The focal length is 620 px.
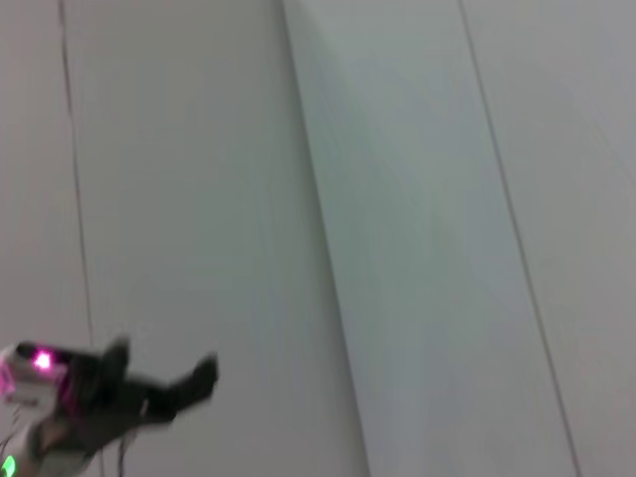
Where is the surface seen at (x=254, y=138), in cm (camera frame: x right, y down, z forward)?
(-8.9, -14.0, 87.8)

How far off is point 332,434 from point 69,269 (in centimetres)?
39.0

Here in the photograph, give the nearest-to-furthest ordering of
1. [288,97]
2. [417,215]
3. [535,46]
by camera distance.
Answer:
[535,46], [417,215], [288,97]

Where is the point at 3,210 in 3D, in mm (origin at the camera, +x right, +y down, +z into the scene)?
(-371, -33, 749)

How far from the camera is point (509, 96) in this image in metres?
0.567

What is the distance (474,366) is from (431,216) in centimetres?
16.1

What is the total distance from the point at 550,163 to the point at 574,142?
0.091ft

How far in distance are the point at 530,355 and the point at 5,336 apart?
56.8cm

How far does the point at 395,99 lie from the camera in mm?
708

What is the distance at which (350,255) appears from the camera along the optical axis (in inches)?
31.63

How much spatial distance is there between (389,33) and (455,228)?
9.54 inches

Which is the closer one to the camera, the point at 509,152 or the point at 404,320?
the point at 509,152

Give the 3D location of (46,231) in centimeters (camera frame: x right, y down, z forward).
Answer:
(-32.5, -0.8, 75.9)

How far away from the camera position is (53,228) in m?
0.763

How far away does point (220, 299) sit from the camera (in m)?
0.811

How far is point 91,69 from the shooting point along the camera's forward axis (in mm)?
821

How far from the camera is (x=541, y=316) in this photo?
551 millimetres

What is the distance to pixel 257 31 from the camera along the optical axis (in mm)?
917

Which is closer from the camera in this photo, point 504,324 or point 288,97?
point 504,324

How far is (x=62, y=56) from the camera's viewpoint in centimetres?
81.4

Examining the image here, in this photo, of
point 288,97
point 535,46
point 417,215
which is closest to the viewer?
point 535,46

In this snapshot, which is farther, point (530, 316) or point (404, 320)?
point (404, 320)

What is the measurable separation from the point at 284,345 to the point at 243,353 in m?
0.056
